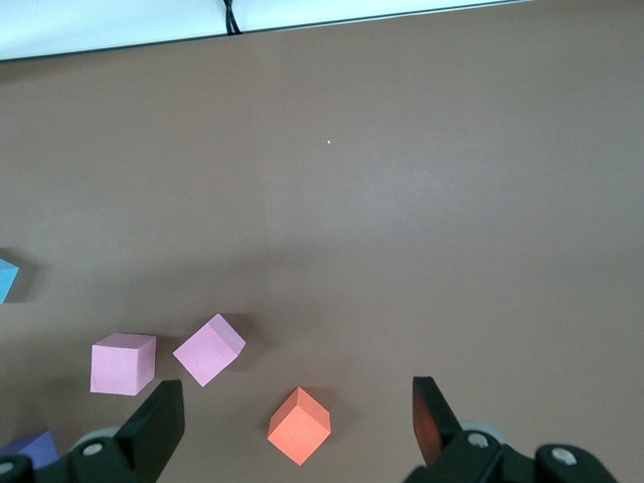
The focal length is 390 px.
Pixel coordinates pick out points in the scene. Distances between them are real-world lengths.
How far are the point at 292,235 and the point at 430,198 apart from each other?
0.20 m

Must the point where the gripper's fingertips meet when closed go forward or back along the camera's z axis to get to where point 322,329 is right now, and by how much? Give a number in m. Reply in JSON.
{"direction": "forward", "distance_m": 0.397}

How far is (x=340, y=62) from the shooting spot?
54.2 cm

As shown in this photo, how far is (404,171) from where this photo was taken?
21.64 inches

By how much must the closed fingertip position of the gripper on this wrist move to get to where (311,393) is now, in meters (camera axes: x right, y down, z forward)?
(-0.008, 0.160, 0.403)

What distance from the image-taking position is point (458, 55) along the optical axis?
1.775 feet

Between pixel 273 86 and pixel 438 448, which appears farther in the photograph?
pixel 273 86

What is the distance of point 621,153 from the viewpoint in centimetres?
54.7

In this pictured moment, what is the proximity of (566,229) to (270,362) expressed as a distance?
1.530 feet

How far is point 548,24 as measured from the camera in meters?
0.54

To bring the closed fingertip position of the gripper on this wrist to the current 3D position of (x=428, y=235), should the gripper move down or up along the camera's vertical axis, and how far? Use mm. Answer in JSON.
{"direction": "up", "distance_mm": 70}

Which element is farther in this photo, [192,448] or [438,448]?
[192,448]

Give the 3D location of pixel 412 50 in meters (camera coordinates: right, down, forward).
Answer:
(0.123, -0.269, 0.541)

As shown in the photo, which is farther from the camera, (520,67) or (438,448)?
(520,67)

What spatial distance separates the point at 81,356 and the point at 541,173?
0.72m

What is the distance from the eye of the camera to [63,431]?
56.9cm

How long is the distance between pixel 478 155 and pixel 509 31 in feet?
0.58

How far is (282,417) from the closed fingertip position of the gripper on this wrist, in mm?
403

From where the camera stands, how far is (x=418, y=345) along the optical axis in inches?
22.13

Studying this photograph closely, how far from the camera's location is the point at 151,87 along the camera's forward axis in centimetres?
54.5

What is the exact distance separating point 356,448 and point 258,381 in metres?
0.18

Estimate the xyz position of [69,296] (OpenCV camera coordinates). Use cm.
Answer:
(-36.9, 7.7, 56.0)

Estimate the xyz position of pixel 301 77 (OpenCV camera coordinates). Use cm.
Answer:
(-3.2, -23.1, 54.3)

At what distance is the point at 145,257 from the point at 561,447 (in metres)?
0.56

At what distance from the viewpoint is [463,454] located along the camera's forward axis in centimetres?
9.8
